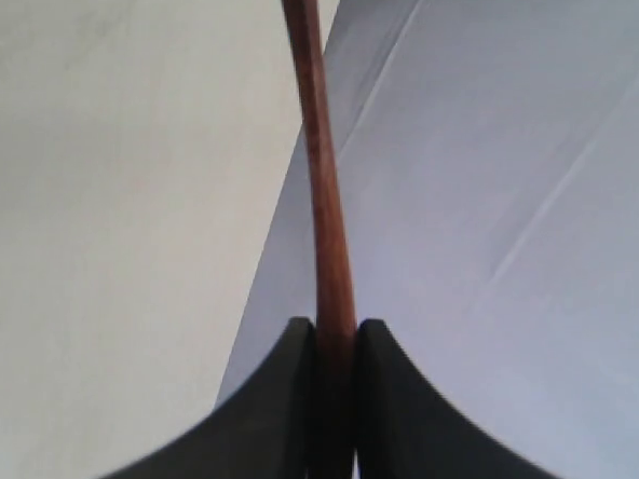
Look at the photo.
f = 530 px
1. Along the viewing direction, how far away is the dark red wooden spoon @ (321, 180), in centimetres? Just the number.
11.0
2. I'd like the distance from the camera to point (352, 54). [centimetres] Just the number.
71.0
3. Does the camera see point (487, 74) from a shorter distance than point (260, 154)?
no
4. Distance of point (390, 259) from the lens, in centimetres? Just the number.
72.8
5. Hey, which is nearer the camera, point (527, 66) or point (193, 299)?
point (193, 299)
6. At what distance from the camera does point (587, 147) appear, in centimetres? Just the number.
59.4
